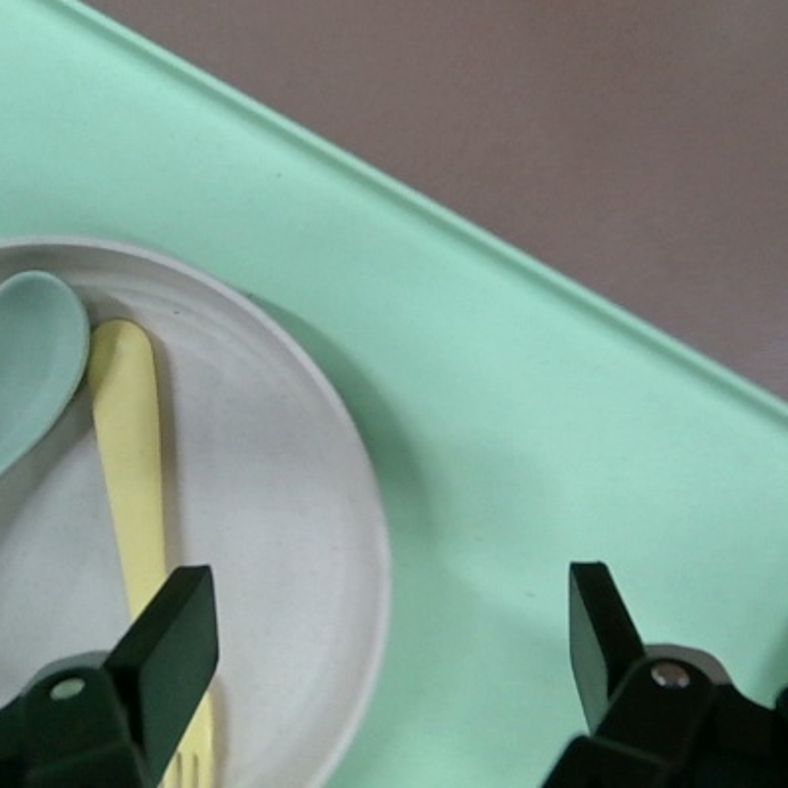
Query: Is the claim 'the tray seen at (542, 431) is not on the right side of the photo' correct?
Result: no
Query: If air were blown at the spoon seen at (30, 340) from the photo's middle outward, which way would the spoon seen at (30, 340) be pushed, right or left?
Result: left
